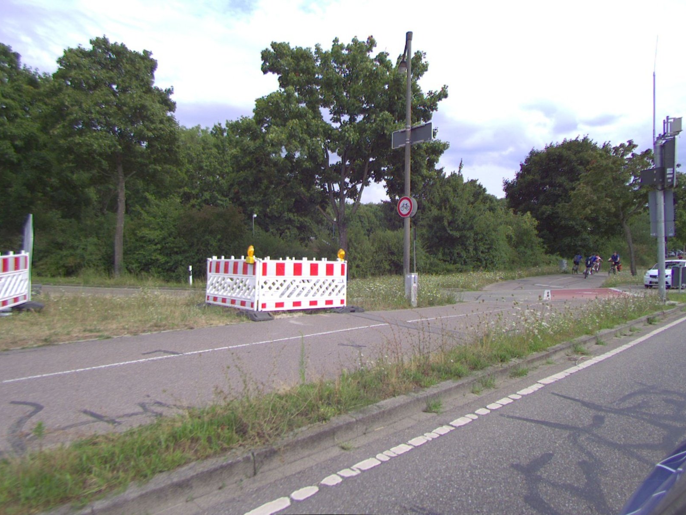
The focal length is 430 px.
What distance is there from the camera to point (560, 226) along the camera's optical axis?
3960 centimetres

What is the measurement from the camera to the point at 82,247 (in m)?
23.2

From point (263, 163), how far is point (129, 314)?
12.9 m

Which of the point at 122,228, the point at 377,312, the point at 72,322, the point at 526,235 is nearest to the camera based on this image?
the point at 72,322

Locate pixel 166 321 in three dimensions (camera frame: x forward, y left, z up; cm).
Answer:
(739, 311, -109)

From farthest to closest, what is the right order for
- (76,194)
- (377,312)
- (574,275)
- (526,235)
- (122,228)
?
(526,235) → (574,275) → (76,194) → (122,228) → (377,312)

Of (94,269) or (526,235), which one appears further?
(526,235)

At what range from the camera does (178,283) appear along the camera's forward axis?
20.4 meters

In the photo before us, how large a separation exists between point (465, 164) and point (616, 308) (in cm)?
1906

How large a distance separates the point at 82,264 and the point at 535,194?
38997 millimetres

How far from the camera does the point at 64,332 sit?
20.7 ft

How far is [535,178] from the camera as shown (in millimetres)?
41196

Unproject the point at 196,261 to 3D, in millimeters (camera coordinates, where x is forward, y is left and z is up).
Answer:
(22894, 7979, -193)

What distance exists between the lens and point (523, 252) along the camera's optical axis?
3458 cm

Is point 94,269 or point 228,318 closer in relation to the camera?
point 228,318

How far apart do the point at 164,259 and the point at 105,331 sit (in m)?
16.6

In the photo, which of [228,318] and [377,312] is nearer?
[228,318]

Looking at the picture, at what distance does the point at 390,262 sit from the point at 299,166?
326 inches

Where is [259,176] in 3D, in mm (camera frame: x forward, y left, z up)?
(21309, 4235, 3933)

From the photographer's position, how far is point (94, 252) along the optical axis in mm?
22128

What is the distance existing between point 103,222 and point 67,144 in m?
5.52

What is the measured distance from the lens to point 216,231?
23168 mm

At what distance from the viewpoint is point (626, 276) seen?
27.0 m
